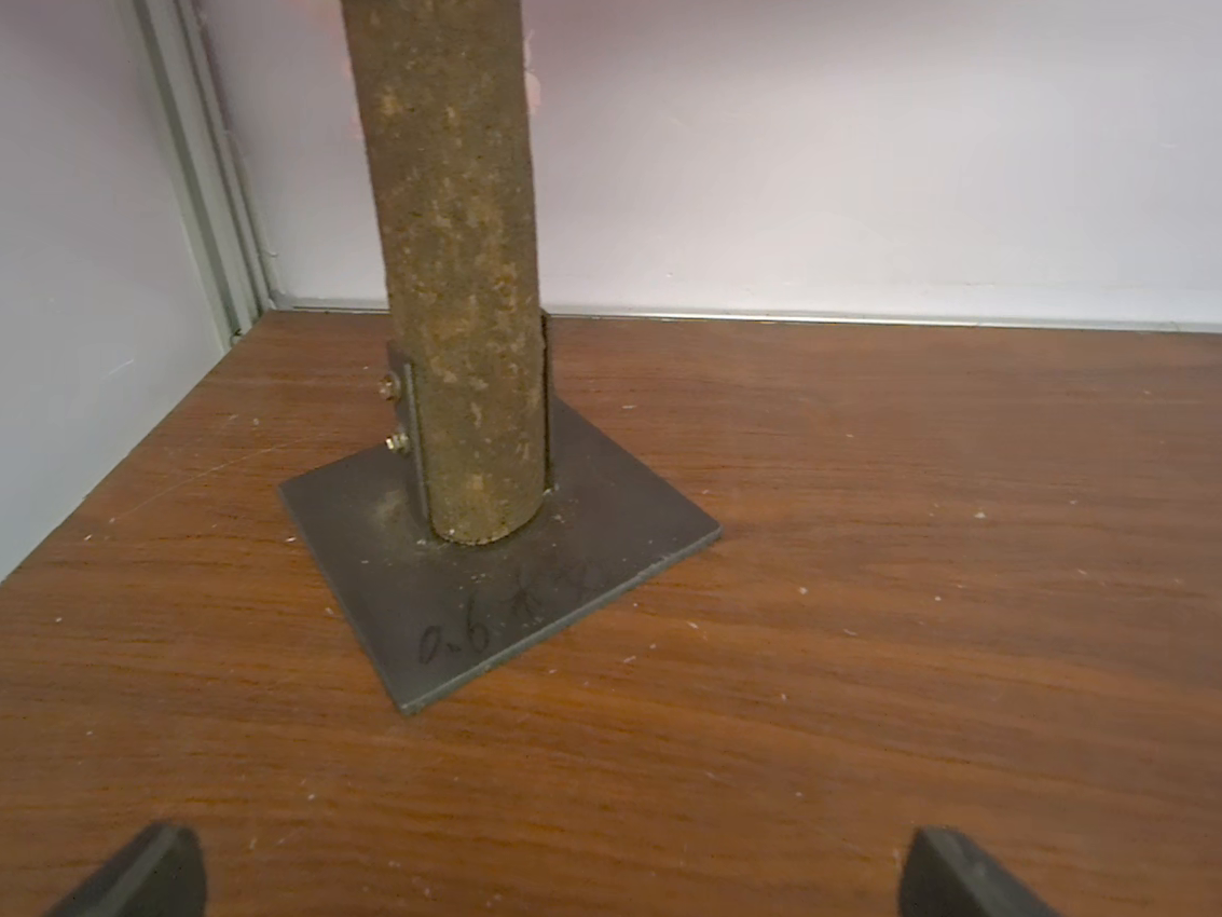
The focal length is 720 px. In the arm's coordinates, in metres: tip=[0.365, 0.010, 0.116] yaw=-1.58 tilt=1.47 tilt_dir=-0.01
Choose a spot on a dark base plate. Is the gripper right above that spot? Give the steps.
Dark base plate: at (443, 606)
Where the gripper would land: below the picture
Offset right in the picture ≈ -0.042 m
Offset up in the picture ≈ 0.132 m
Picture right, in the arm's axes = (cos(yaw), sin(yaw)) = (cos(-1.58), sin(-1.58)) = (-0.009, -1.000)
Picture up, in the arm's axes = (-sin(yaw), cos(yaw)) = (1.000, -0.009)
Move = offset right · picture right + offset up · picture up = -0.042 · (-0.009, -1.000) + 0.132 · (1.000, -0.009) = (0.132, 0.041) m
Goal = tip + move = (0.365, 0.010) + (0.132, 0.041) = (0.497, 0.051) m
Distance to move = √(0.132² + 0.041²) = 0.138 m
Lined up (within 0.02 m)? 0.138 ≥ 0.02, so no
